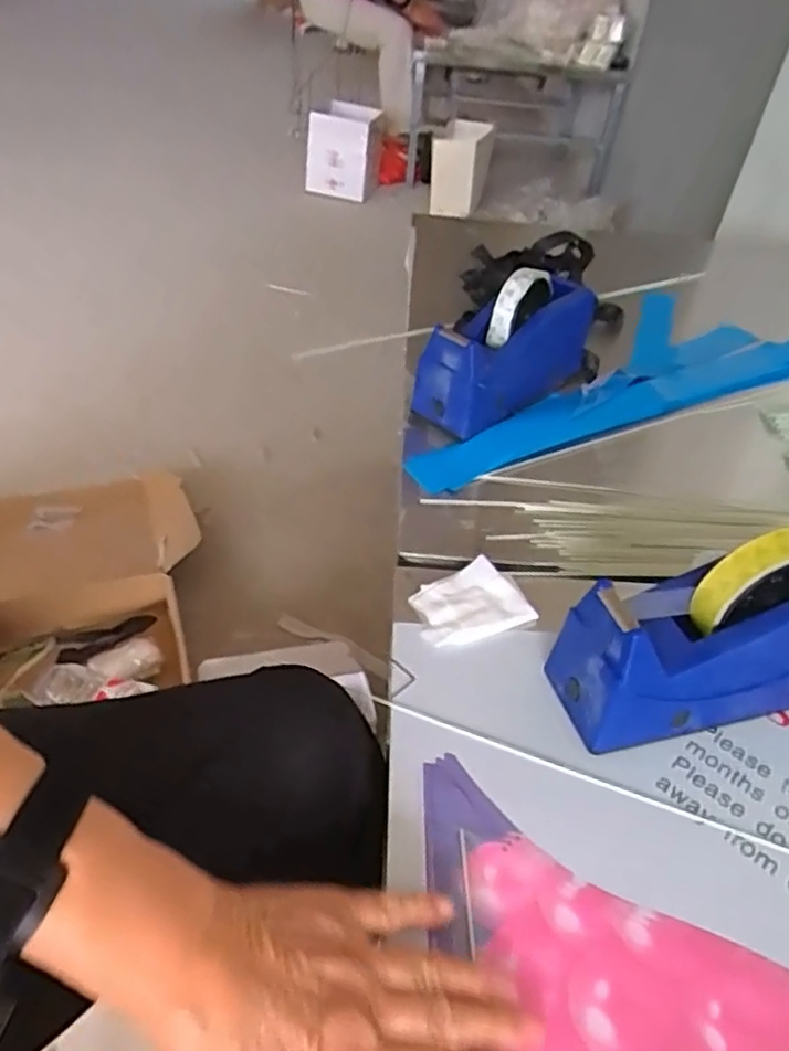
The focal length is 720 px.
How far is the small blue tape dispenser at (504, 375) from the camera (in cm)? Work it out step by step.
Edge pixels: (411, 406), (596, 305)
True size ≈ 20.7 cm
Size in the image = √((596 − 411)² + (406 − 305)²) = 211 px
Distance = focal length × true size ÷ size in the image = 720 × 20.7 ÷ 211 = 70.6 cm
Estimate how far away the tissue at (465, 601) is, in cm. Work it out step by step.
Edge pixels: (422, 636), (517, 585)
True size ≈ 7.9 cm
Size in the image = √((517 − 422)² + (636 − 585)²) = 108 px
Distance = focal length × true size ÷ size in the image = 720 × 7.9 ÷ 108 = 52.7 cm
